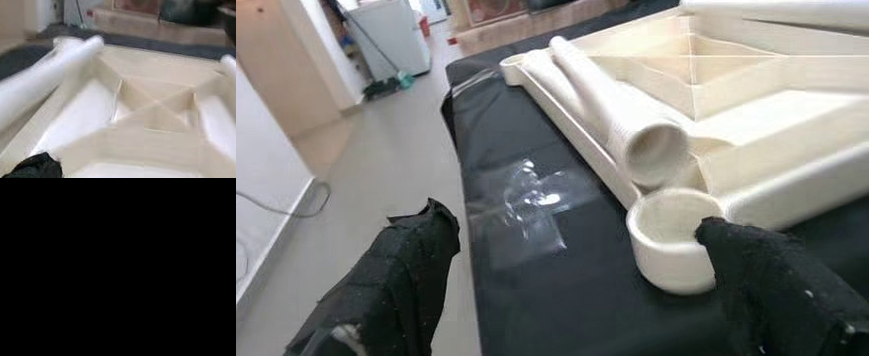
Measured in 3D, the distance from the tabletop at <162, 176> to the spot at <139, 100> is 15.7 cm.
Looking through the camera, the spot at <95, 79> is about 54.9 cm away.
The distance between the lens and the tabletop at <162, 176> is 32.1 cm.
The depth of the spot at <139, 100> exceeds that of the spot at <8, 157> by 20.0 cm.
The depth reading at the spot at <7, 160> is 25.9 cm.
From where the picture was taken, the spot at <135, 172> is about 32.4 cm away.
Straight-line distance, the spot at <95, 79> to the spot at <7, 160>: 30.2 cm.
